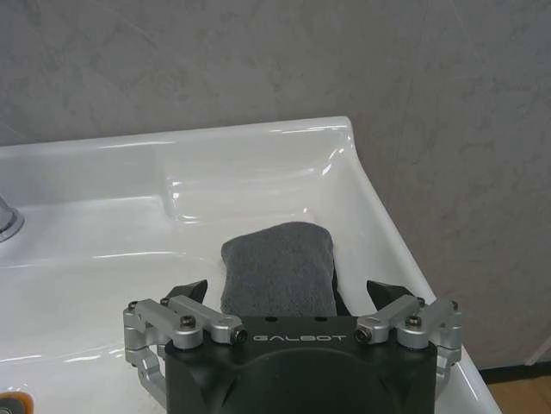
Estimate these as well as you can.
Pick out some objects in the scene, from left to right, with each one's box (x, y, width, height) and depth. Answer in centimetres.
white ceramic sink: [0, 117, 499, 297], 37.5 cm
gray cloth: [221, 222, 116, 95], 25.0 cm

